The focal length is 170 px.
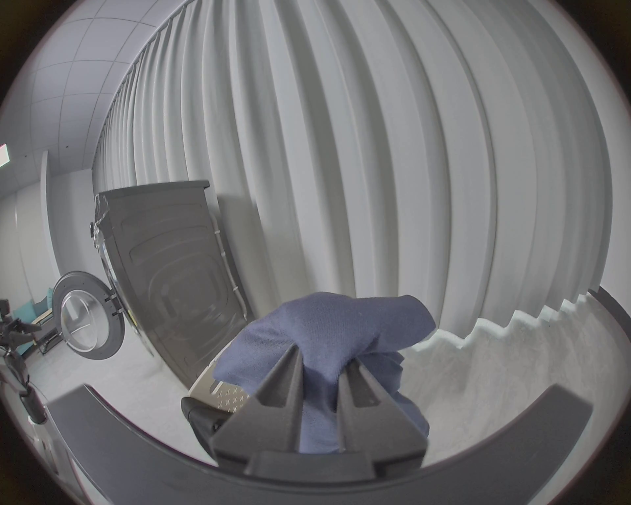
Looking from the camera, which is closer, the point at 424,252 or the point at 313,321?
the point at 313,321

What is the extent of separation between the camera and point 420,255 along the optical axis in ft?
1.836

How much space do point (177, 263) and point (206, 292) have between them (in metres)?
0.156

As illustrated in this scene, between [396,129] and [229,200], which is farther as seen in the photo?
[229,200]

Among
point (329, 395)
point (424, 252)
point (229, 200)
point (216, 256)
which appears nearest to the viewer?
point (329, 395)

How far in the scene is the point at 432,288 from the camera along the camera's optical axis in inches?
22.54

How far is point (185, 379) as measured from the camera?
1.342 feet

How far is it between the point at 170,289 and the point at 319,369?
0.592m

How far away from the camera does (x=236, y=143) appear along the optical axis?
2.220ft

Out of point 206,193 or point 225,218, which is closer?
point 206,193

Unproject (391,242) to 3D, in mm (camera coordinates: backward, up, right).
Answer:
(-595, 35, 276)

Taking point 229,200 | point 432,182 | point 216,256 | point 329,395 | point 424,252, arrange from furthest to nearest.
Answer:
point 229,200 → point 216,256 → point 424,252 → point 432,182 → point 329,395

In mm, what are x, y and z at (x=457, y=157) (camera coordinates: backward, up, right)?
(-428, 318, 479)

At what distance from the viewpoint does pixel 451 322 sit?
0.608 meters

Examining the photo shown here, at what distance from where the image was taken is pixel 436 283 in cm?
56.7

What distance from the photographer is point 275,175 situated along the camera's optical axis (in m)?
0.657

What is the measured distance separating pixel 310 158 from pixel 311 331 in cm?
59.2

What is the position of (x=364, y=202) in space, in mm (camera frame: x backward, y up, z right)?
(-554, 166, 164)

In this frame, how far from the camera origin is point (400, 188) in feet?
1.784

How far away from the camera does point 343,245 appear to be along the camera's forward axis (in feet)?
2.175

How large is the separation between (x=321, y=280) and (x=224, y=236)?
47.7 centimetres

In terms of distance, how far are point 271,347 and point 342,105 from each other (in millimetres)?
690

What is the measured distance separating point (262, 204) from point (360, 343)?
0.680m
